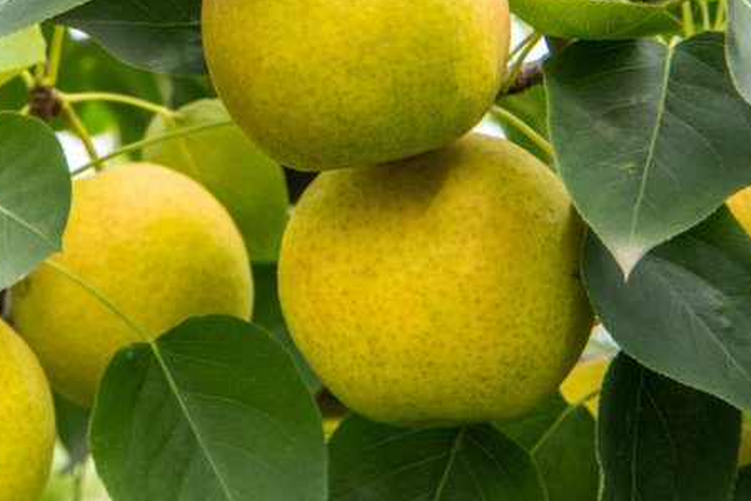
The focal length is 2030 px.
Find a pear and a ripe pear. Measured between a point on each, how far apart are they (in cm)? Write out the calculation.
Pear: at (436, 283), depth ≈ 52.6 cm
Ripe pear: at (354, 30), depth ≈ 49.4 cm
Gap across the image ≈ 6.9 cm
Depth gap = 52.6 − 49.4 = 3.2 cm
Distance = √(gap across the image² + depth gap²) = √(6.9² + 3.2²) = 7.6 cm
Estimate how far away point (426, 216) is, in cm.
53.2
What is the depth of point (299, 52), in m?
0.498
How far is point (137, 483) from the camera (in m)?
0.569
